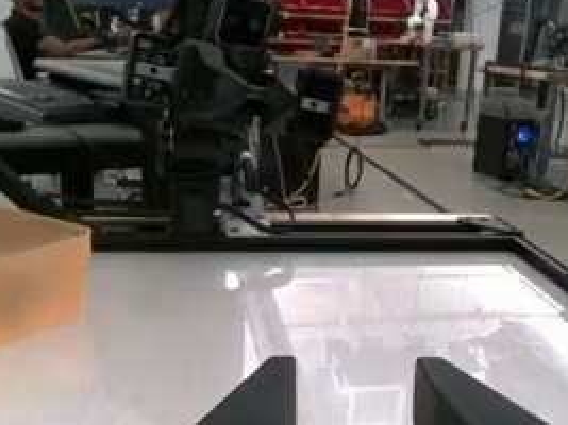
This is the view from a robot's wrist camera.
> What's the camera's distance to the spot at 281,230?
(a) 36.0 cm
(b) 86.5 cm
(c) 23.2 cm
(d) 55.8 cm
(b) 86.5 cm
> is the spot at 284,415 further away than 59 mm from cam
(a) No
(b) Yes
(b) Yes
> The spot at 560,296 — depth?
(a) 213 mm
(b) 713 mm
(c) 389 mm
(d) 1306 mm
(b) 713 mm
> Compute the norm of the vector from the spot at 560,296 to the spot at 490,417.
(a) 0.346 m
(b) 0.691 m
(b) 0.691 m
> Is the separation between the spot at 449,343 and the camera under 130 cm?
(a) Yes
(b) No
(a) Yes
